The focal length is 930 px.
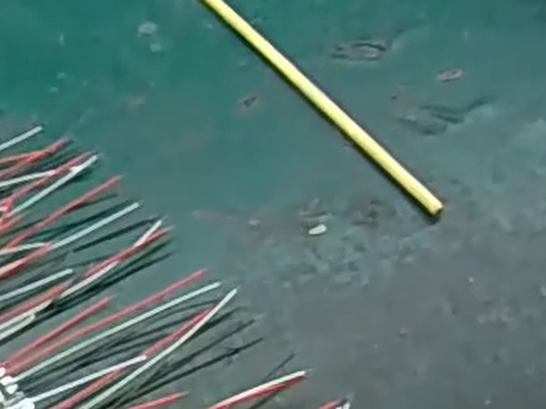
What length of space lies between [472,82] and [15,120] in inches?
7.81

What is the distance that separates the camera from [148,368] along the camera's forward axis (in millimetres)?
324

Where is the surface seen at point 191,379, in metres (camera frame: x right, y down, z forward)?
(-0.029, 0.062, 0.323)

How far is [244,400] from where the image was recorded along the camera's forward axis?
316 mm

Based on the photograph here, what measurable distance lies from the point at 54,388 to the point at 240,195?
0.357 ft

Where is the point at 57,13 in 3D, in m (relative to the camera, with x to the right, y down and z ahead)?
(-0.102, -0.089, 0.436)

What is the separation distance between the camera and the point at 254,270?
1.151 feet

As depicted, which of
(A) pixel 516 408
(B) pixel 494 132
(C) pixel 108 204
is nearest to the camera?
(A) pixel 516 408

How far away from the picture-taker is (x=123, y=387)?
1.047ft

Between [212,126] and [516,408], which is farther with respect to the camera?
[212,126]

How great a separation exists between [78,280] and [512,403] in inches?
6.36

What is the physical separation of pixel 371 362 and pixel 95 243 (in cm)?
11.2

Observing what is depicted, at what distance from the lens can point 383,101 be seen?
1.335ft

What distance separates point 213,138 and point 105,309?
93 millimetres

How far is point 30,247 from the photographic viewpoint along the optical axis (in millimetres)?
349

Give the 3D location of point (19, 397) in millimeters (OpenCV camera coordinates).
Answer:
(-89, 67, 314)

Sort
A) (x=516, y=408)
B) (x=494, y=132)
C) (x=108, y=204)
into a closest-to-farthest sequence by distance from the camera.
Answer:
1. (x=516, y=408)
2. (x=108, y=204)
3. (x=494, y=132)

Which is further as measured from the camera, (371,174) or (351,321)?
(371,174)

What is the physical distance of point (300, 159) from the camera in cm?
38.5

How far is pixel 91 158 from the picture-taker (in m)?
0.378

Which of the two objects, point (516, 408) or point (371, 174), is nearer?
point (516, 408)

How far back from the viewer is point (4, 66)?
416 millimetres

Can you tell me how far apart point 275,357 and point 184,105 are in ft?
0.416
